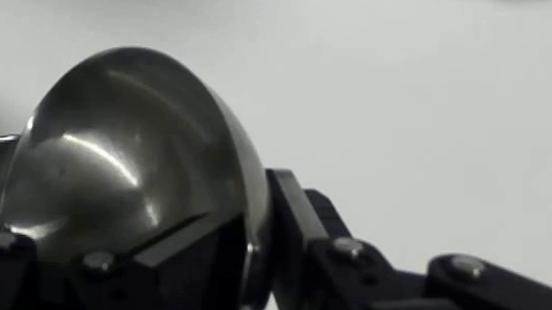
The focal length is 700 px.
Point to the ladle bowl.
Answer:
(121, 149)

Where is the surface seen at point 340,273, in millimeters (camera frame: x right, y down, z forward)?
(11, 21, 129)

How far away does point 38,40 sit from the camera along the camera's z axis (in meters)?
0.232

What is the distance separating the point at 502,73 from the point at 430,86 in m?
0.032

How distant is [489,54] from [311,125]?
8.0 centimetres

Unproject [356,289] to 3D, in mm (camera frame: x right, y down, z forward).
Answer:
(13, 22, 123)

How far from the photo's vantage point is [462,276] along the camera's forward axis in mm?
135

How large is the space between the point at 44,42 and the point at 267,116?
0.088 meters

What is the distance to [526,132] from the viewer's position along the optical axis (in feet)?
1.050

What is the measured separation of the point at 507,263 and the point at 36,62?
217mm

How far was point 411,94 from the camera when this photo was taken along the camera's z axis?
11.61 inches

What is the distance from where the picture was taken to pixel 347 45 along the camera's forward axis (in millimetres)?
279

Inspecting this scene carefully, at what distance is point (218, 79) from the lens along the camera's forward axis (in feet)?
0.856

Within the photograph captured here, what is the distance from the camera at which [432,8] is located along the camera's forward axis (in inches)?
11.44

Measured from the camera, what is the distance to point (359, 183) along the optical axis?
0.962ft
